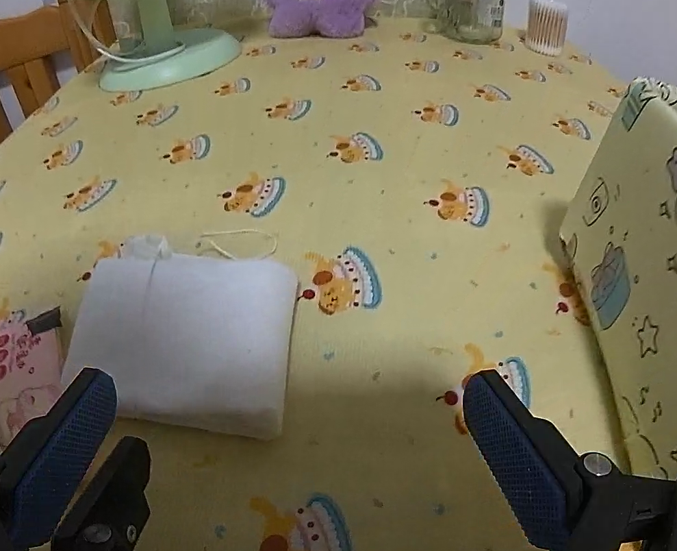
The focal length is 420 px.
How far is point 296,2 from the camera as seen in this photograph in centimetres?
42.9

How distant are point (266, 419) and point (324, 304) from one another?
2.45 inches

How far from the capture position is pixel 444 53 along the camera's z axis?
41.8 centimetres

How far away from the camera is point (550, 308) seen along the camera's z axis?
0.18 m

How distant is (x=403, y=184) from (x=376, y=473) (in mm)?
164

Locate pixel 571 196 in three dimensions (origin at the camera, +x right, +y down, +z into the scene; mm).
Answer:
(149, -47, 235)

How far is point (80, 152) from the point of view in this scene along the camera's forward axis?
11.25 inches

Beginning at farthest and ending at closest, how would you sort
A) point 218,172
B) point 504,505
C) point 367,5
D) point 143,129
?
point 367,5, point 143,129, point 218,172, point 504,505

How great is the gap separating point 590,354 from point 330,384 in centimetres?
11.4

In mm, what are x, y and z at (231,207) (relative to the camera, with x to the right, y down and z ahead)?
(-60, -38, 230)

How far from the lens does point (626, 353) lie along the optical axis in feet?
0.43

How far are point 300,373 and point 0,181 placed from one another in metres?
0.31

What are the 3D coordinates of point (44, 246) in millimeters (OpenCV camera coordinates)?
(-176, -16, 209)

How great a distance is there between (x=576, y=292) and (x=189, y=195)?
22.1 cm

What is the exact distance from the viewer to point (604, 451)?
0.13 meters

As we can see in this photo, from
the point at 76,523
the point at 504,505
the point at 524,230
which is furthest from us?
the point at 524,230

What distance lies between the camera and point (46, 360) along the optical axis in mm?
146

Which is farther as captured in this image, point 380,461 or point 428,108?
point 428,108

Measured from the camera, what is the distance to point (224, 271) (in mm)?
161

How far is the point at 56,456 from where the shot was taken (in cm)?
7.0

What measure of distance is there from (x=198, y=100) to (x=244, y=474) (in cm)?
32.0

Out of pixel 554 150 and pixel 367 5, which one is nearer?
pixel 554 150

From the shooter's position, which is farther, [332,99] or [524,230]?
[332,99]
